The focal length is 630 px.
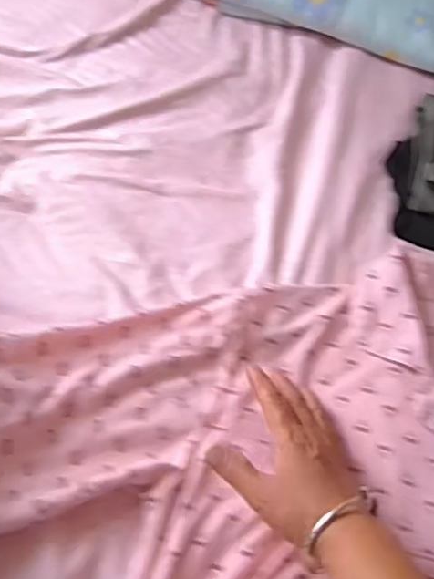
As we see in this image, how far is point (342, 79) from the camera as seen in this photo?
82.5 cm

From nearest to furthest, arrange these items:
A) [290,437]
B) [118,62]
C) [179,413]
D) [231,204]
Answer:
[290,437]
[179,413]
[231,204]
[118,62]

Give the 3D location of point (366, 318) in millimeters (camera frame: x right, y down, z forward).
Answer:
(146, 26, 611)

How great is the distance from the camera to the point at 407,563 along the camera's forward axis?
1.397 feet

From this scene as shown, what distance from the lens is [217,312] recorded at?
1.988 feet

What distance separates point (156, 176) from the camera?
711 mm

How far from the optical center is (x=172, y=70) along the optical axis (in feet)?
2.71

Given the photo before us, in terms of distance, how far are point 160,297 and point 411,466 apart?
0.906ft

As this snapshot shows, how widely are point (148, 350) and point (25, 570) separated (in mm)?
190

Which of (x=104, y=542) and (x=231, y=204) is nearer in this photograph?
(x=104, y=542)

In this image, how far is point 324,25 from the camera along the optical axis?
2.803ft

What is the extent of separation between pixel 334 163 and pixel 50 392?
400 mm

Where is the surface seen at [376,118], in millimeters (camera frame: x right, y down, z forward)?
(205, -220, 777)

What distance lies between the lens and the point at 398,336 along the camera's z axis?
23.35 inches

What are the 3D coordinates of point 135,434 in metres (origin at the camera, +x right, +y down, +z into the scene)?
(-0.067, 0.119, 0.561)

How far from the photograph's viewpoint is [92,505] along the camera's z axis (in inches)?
20.52

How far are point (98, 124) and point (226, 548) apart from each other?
0.49 meters

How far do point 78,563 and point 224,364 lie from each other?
0.20 metres

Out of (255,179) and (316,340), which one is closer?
(316,340)

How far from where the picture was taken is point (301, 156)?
0.73 metres

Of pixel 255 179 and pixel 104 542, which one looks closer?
pixel 104 542

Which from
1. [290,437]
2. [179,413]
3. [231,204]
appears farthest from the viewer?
[231,204]

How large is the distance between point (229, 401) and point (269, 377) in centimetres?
4.5
